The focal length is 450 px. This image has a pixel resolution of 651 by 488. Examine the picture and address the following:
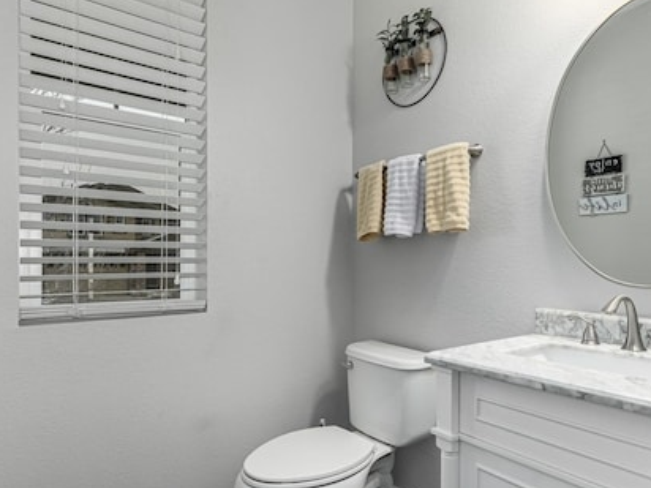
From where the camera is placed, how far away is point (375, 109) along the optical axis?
6.63 ft

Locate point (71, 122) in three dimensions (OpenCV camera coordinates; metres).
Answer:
(-0.81, -0.39, 1.51)

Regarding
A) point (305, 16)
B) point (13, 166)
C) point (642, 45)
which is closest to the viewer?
point (642, 45)

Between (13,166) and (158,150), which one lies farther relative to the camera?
(158,150)

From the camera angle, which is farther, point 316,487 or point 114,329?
point 114,329

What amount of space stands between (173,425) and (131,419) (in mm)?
146

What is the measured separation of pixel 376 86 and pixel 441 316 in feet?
3.43

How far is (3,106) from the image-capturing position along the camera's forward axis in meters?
1.40

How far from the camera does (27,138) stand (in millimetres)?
1446

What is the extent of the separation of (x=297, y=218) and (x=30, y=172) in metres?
0.95

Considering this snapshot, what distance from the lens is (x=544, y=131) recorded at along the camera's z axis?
1.38 metres

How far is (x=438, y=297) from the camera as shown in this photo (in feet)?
5.57

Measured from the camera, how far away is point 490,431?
3.28 ft

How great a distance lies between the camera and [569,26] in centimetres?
133

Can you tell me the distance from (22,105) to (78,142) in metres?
0.17

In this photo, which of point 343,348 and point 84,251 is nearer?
point 84,251

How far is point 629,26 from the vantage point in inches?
47.3

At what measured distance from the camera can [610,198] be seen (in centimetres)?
123

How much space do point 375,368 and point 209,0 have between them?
1.52m

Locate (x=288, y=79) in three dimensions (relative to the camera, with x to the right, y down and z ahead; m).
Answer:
(-0.15, -0.69, 1.96)

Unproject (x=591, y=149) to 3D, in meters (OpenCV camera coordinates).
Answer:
(0.76, -0.27, 1.27)

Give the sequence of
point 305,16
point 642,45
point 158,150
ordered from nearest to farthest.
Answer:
point 642,45
point 158,150
point 305,16

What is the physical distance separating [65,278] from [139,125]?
575 millimetres
